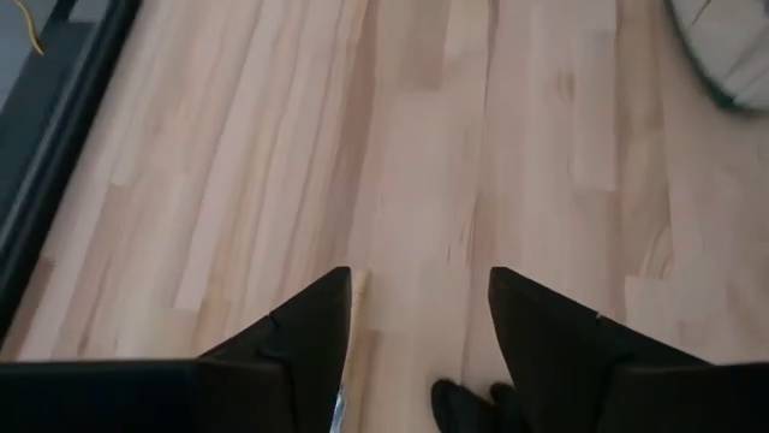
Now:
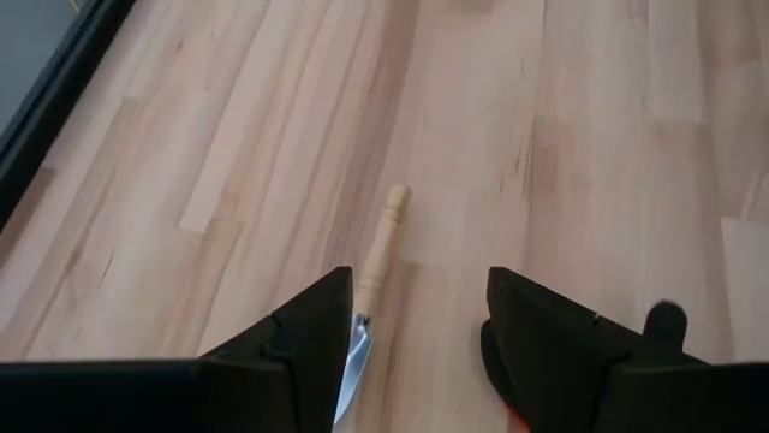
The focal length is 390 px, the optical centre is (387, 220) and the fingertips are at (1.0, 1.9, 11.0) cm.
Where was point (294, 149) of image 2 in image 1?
[270, 232]
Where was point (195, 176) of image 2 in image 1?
[184, 259]
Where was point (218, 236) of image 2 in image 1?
[209, 315]
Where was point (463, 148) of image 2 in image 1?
[416, 225]
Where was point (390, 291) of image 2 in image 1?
[358, 358]
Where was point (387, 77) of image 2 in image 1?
[348, 159]
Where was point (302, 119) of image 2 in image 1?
[274, 202]
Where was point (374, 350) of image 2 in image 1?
[348, 409]
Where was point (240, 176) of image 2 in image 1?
[224, 258]
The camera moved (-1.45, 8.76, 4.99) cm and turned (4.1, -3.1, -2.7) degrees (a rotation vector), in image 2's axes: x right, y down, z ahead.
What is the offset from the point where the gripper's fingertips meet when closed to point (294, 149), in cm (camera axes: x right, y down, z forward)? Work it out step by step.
In image 1: (270, 232)
Lens distortion: small
Without the rotation = (270, 232) rotated by (-4.1, 3.1, 2.7) degrees = (291, 255)
Shift in y = 255 - 149 = 106 px
Pixels from centre = 255 - 220 = 35 px
Depth = (focal length * move down - pixels from centre * move ahead) / shift = (390 * 8.76 - 35 * 4.99) / 106 = (3416.4 - 174.65) / 106 = 3241.75 / 106 = 30.6 cm
Right of the camera = (x - centre x) * depth / focal length = (294 - 387) * 30.6 / 390 = -7.3 cm
Down from the camera = (y - centre y) * depth / focal length = (149 - 220) * 30.6 / 390 = -5.6 cm
From the fingertips = (right, down, depth) - fingertips = (-7.3, -5.6, 30.6) - (1.0, 1.9, 11.0) = (-8.3, -7.5, 19.6) cm
If I closed now, would that point be between the fingertips? no
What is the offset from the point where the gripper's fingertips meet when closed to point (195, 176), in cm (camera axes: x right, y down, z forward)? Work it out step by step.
In image 1: (184, 259)
Lens distortion: small
Without the rotation = (184, 259) rotated by (-4.1, 3.1, 2.7) degrees = (206, 277)
Shift in y = 277 - 176 = 101 px
Pixels from centre = 277 - 220 = 57 px
Depth = (focal length * move down - pixels from centre * move ahead) / shift = (390 * 8.76 - 57 * 4.99) / 101 = (3416.4 - 284.43) / 101 = 3131.97 / 101 = 31.0 cm
Right of the camera ~ -15.5 cm
Down from the camera ~ -3.5 cm
From the fingertips = (right, down, depth) - fingertips = (-15.5, -3.5, 31.0) - (1.0, 1.9, 11.0) = (-16.5, -5.4, 20.0) cm
If I closed now, would that point be between the fingertips? no
